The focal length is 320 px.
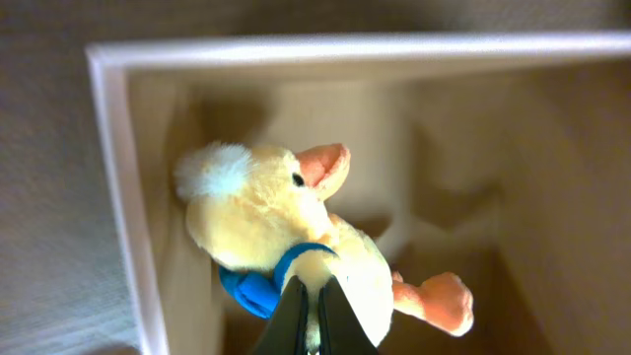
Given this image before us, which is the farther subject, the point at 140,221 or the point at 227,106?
the point at 227,106

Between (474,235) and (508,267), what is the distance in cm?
2.8

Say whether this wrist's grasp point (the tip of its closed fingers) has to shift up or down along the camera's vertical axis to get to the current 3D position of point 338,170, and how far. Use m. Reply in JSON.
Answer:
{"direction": "up", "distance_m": 0.037}

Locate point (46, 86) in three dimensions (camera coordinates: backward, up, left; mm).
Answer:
(-168, 49, 143)

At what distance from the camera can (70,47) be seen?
0.544 ft

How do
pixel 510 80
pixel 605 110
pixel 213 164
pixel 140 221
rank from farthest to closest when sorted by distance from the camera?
pixel 510 80 → pixel 605 110 → pixel 213 164 → pixel 140 221

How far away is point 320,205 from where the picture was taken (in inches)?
4.82

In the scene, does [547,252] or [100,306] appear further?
[100,306]

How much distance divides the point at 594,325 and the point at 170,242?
0.623 ft

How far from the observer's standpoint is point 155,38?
0.170 m

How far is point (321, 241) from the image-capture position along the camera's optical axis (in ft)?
0.383

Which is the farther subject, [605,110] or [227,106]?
[227,106]

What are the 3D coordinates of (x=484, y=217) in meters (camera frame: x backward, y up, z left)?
(-0.211, -0.026, -0.111)

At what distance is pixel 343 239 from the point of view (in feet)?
0.426

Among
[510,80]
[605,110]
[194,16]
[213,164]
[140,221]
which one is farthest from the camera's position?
[510,80]

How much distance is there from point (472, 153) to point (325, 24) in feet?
0.391

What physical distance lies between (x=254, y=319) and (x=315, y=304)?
5.66 inches

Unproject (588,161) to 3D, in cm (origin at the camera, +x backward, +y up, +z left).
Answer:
(-14.6, 0.8, -12.5)

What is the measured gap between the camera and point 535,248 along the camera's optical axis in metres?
0.182

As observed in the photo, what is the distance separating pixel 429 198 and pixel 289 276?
135 mm

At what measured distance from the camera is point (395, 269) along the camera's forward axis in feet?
0.693

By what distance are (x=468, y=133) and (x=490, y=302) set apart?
4.74 inches

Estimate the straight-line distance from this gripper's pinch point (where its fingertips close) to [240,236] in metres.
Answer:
0.033

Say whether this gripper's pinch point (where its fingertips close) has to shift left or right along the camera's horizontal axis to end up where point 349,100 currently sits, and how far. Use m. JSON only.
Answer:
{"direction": "right", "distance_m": 0.020}

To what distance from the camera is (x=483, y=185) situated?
0.677 feet

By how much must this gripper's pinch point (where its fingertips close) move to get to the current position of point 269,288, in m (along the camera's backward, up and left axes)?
(-0.015, -0.004, 0.015)

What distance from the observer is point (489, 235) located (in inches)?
8.41
